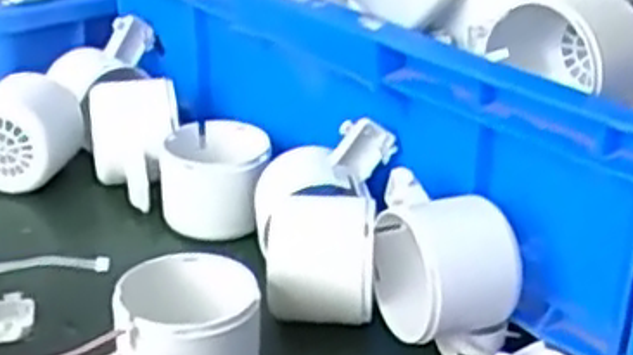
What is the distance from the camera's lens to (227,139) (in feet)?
1.935

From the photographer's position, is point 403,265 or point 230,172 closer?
point 403,265

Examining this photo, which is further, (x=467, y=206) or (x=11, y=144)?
(x=11, y=144)

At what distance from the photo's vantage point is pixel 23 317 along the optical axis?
1.452ft

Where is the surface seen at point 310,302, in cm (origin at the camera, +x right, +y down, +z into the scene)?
(-0.3, 5.6, 46.8)

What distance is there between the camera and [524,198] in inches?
18.99

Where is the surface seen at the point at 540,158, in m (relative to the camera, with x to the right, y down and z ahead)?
(0.099, -0.008, 0.460)

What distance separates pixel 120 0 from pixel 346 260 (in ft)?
0.936

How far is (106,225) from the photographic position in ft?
1.898

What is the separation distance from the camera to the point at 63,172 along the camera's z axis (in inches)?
24.46

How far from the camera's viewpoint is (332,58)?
505 mm

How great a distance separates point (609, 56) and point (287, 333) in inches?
7.53

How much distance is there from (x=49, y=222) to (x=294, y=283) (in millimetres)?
197

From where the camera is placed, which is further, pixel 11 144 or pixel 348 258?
pixel 11 144

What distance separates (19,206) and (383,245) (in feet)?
0.779

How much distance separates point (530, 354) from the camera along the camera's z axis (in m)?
0.454

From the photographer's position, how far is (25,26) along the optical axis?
25.22 inches

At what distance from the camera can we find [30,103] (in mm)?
575

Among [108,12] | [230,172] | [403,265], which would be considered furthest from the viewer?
[108,12]

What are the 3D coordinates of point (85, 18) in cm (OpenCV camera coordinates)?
(-14.5, -10.0, 66.1)

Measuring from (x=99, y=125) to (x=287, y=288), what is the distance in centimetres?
20.5

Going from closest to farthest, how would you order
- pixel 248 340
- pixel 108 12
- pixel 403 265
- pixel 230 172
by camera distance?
pixel 248 340 < pixel 403 265 < pixel 230 172 < pixel 108 12

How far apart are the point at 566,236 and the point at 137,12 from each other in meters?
0.307
